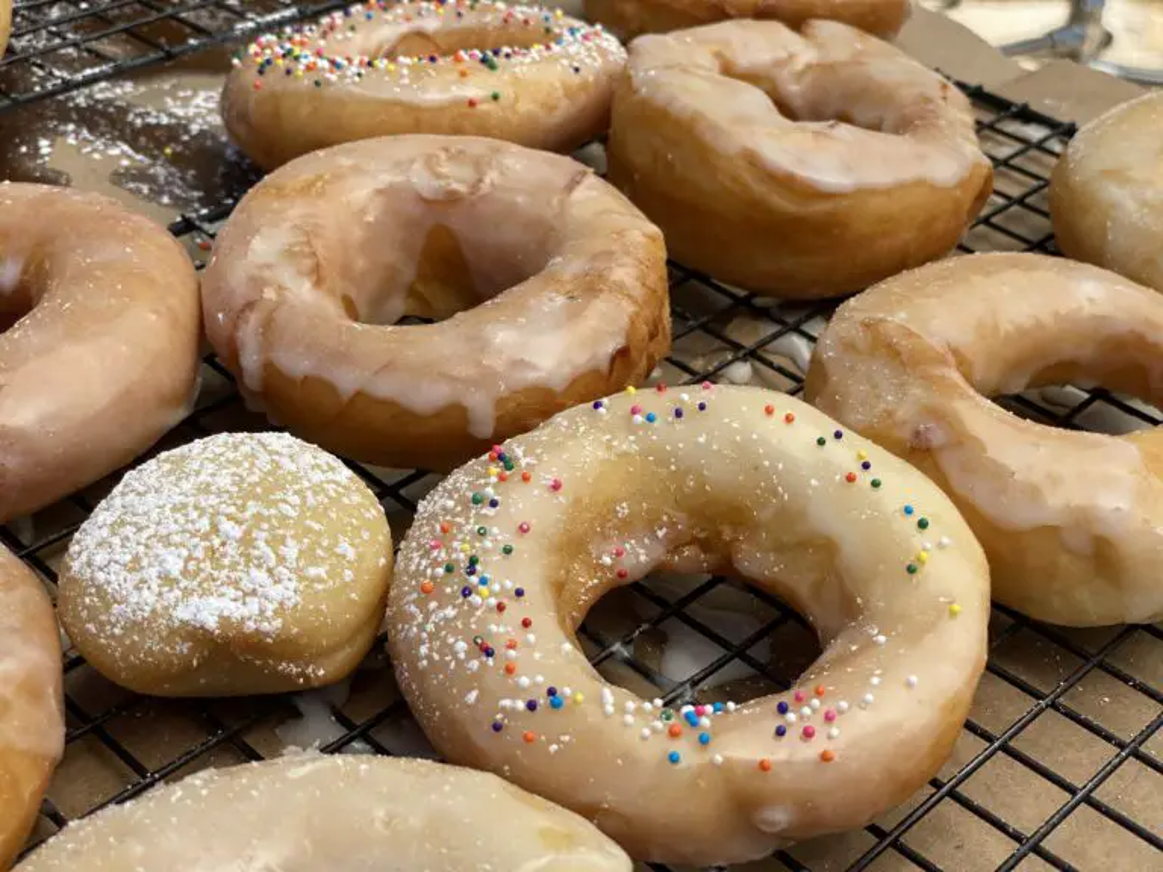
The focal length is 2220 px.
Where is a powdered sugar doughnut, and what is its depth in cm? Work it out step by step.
Position in the image: (692, 521)
Opposite edges: (392, 594), (983, 639)
Span in the image = √((983 − 392)² + (639 − 594)²) = 593 px
Real span ≈ 9.0 cm
Distance from the camera = focal length × real span ÷ span in the image = 2220 × 9.0 ÷ 593 = 33.7 cm
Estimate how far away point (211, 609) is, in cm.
33.3
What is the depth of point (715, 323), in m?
0.440
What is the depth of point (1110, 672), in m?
0.363
